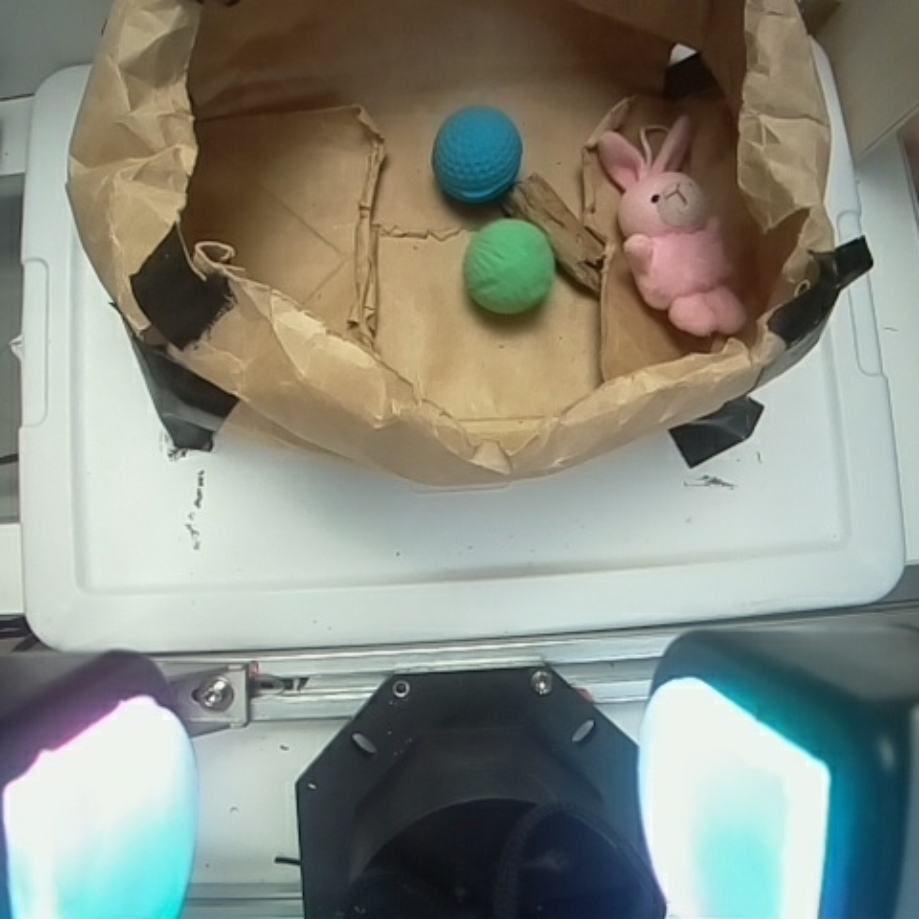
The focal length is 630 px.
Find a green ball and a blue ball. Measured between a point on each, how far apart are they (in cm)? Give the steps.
Green ball: pixel (508, 265), depth ≈ 27.1 cm
Blue ball: pixel (479, 154), depth ≈ 26.2 cm
Offset across the image ≈ 4.6 cm
Depth offset = 27.1 − 26.2 = 0.9 cm
Straight-line distance = √(offset across the image² + depth offset²) = √(4.6² + 0.9²) = 4.7 cm
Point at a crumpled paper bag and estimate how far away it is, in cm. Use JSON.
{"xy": [385, 412], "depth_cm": 16.9}
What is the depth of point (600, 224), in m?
0.290
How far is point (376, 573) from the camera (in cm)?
28.6
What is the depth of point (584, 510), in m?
0.288
